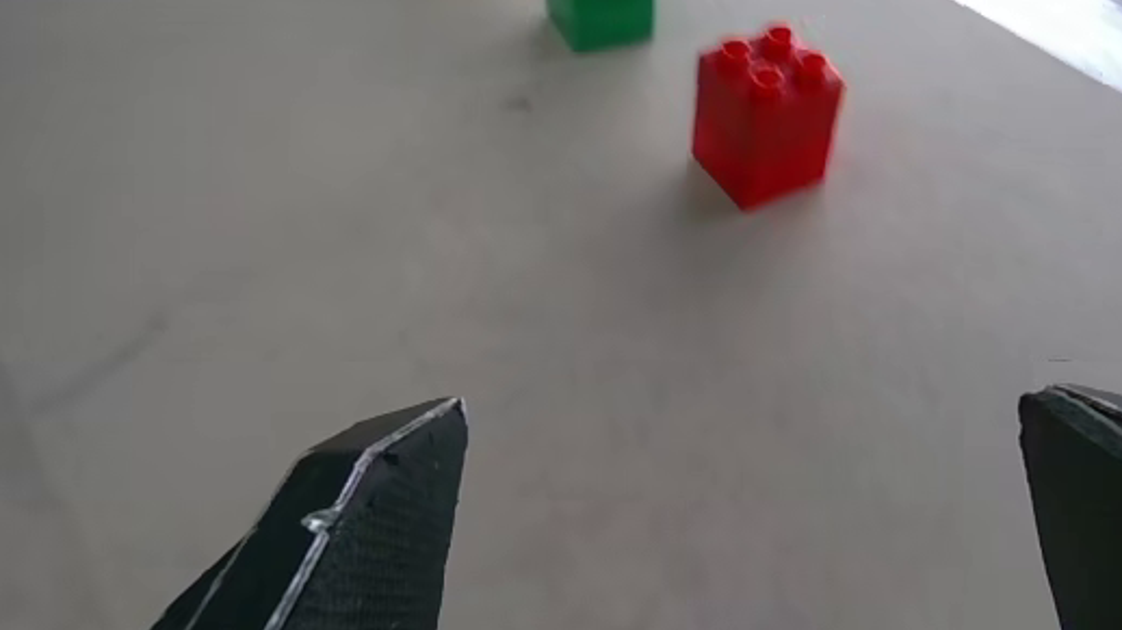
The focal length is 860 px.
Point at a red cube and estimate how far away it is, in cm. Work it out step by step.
Location: (767, 113)
Edge pixels: (761, 203), (774, 24)
Span in the image = √((774 − 761)² + (203 − 24)²) = 179 px
Actual span ≈ 5.1 cm
Depth = focal length × actual span ÷ span in the image = 860 × 5.1 ÷ 179 = 24.5 cm
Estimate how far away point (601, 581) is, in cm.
17.4
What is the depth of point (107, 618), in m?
0.165
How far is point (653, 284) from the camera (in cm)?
22.9
